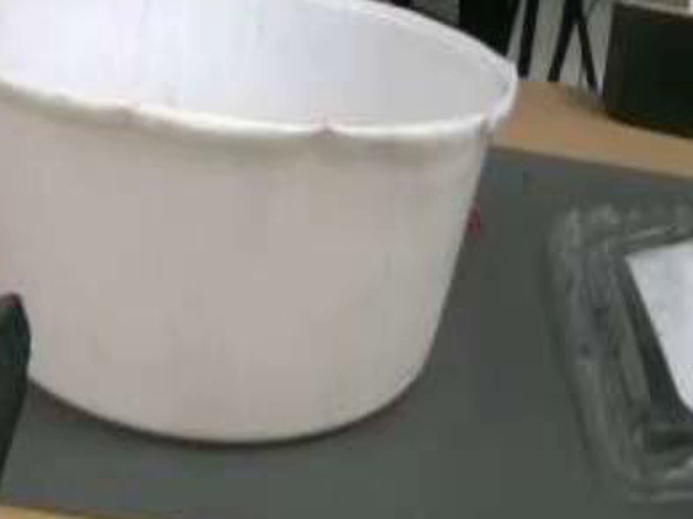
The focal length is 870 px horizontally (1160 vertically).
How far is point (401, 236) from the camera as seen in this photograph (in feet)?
0.916

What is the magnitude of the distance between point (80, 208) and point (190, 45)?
193mm

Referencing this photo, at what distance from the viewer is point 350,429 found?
310mm

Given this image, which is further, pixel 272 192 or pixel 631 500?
pixel 631 500

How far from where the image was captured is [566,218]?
0.493 m

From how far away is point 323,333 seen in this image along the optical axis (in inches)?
10.99

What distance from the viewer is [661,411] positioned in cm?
33.9

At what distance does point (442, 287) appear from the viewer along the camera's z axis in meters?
0.323

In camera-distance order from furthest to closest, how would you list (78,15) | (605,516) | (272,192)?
(78,15), (605,516), (272,192)

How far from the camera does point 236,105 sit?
0.442 meters

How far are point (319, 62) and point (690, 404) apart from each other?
211 mm

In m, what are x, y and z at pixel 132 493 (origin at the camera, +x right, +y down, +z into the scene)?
(-0.066, 0.053, 0.263)

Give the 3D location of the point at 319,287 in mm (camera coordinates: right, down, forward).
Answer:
(-8, 7, 270)

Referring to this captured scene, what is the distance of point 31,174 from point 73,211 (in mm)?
16

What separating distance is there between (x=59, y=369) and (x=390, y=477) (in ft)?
0.370

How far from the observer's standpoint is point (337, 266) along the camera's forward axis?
269 millimetres

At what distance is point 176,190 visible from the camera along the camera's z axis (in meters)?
0.245

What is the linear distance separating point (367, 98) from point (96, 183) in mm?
198

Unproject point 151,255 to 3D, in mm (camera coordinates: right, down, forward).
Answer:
(-58, -1, 255)

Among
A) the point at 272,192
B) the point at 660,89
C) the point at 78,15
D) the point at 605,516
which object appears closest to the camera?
the point at 272,192

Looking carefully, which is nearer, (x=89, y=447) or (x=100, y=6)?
(x=89, y=447)

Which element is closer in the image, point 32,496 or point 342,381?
point 32,496

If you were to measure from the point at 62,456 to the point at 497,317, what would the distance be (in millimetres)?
208
